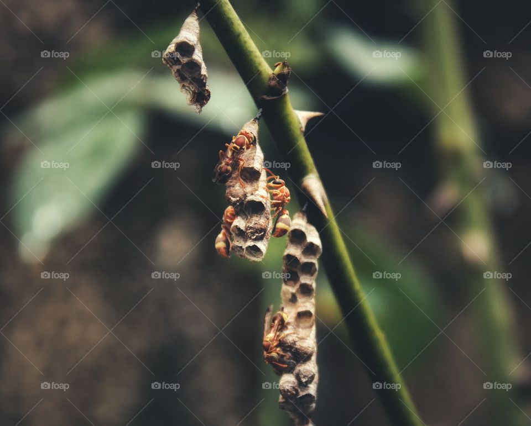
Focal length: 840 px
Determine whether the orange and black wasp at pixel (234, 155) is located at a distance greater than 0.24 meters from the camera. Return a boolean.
false
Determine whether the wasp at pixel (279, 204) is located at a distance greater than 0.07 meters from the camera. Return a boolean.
true
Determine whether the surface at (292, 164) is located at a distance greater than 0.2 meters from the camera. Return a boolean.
false
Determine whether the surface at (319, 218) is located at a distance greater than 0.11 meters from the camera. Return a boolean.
true
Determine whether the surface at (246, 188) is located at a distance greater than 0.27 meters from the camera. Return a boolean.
false
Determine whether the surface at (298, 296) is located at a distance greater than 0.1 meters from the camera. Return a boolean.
true
